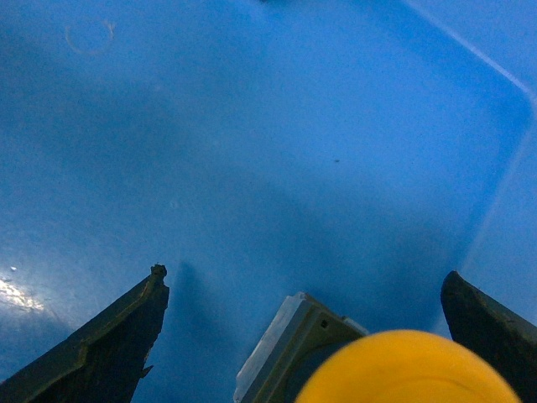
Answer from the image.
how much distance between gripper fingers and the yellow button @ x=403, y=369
roughly 4.4 centimetres
